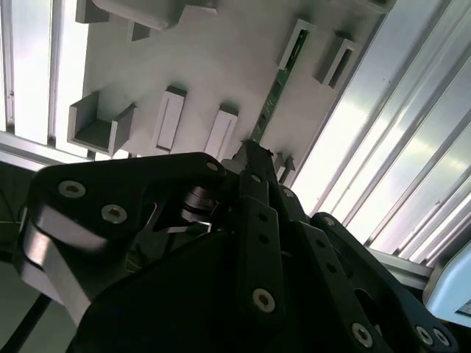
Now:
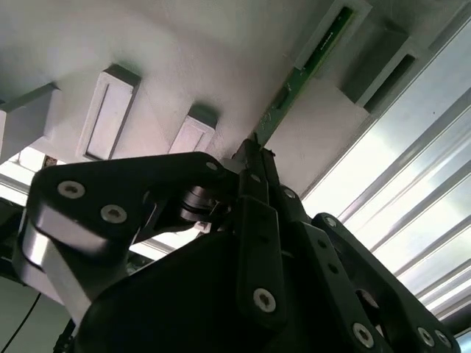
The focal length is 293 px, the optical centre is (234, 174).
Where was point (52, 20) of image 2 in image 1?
[132, 66]
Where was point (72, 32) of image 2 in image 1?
[144, 71]
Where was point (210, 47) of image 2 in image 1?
[227, 65]
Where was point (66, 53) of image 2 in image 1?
[141, 84]
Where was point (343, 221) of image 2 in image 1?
[340, 172]
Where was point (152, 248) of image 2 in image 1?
hidden
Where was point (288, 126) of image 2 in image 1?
[285, 107]
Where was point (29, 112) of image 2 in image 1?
[124, 122]
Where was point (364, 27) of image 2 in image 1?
[321, 36]
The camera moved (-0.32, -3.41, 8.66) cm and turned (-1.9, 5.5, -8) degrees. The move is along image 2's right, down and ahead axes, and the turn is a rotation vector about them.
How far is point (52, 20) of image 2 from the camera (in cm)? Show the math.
Match in image 1: (132, 66)
Lens distortion: small
Without the rotation = (132, 66) rotated by (1.9, -5.5, 8) degrees = (116, 35)
Disparity in x = 116 - 52 = 64 px
Pixels from centre = 116 - 234 = -118 px
Depth = (focal length * move right - pixels from centre * move ahead) / disparity = (293 * (-0.32) - (-118) * 8.66) / 64 = (-93.76 - (-1021.88)) / 64 = 928.12 / 64 = 14.5 cm
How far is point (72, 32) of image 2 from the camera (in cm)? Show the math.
Match in image 1: (144, 71)
Lens distortion: small
Without the rotation = (144, 71) rotated by (1.9, -5.5, 8) degrees = (128, 42)
Disparity in x = 128 - 72 = 56 px
Pixels from centre = 128 - 234 = -106 px
Depth = (focal length * move right - pixels from centre * move ahead) / disparity = (293 * (-0.32) - (-106) * 8.66) / 56 = (-93.76 - (-917.96)) / 56 = 824.2 / 56 = 14.7 cm
